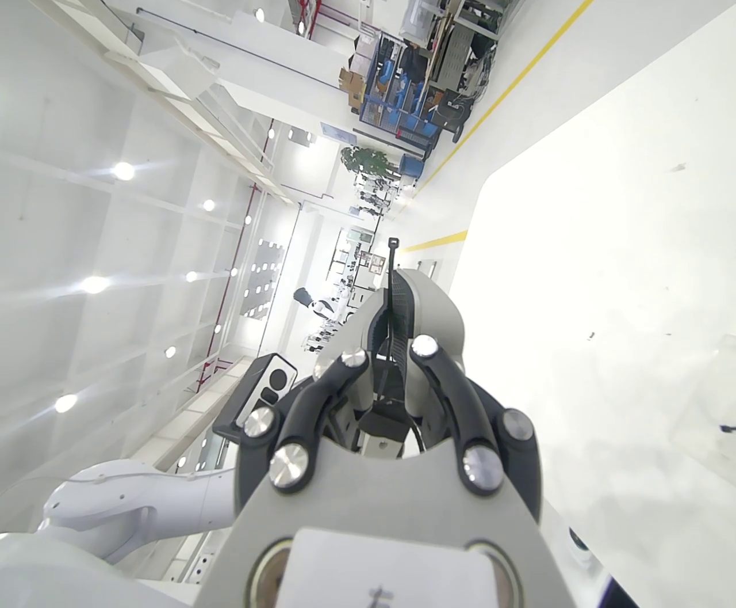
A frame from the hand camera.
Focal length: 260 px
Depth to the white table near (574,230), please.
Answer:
39.4 centimeters
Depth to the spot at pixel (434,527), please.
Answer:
5.0 centimeters
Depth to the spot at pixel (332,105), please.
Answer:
456.1 centimeters
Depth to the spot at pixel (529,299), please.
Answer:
44.6 centimeters
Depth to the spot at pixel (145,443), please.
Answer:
528.1 centimeters
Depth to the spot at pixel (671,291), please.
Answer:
25.5 centimeters
